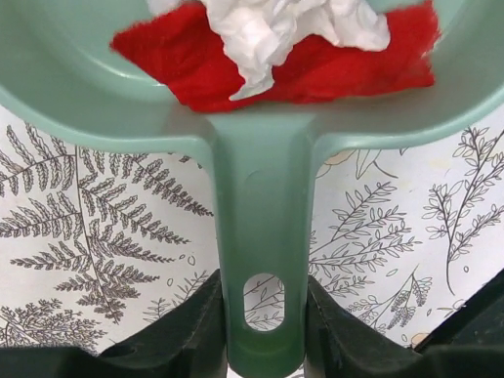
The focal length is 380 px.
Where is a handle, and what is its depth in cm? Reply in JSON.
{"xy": [263, 178], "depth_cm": 10.5}
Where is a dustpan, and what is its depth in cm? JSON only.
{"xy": [37, 53], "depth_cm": 9.7}
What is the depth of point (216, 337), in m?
0.084
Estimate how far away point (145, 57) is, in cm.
9.9
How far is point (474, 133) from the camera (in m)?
0.132
